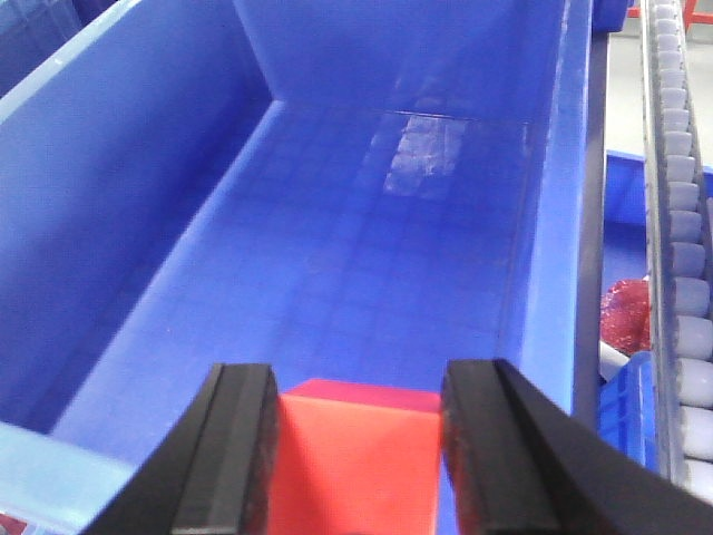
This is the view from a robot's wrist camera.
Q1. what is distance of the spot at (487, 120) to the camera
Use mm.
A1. approximately 562 millimeters

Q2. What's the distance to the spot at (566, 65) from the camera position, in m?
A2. approximately 0.336 meters

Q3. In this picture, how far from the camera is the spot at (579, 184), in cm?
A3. approximately 26.4 centimeters

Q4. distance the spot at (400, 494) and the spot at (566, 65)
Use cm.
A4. approximately 29.7 centimeters

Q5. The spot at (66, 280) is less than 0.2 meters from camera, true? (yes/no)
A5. no

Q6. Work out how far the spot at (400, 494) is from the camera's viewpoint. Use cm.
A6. approximately 11.5 centimeters

